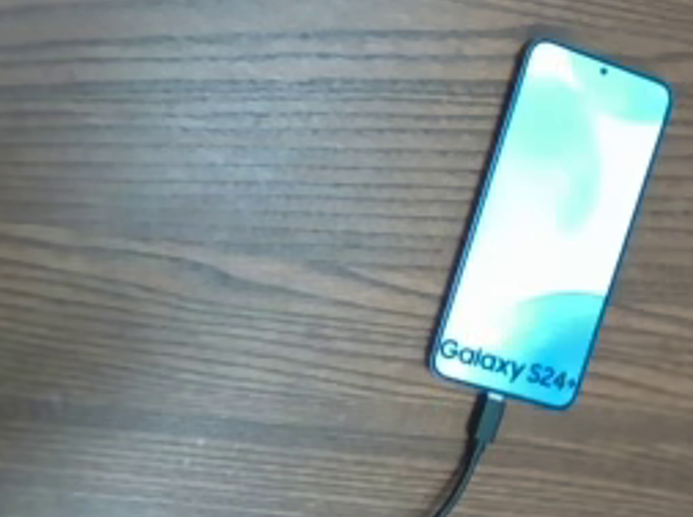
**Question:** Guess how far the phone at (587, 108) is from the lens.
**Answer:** 398 mm

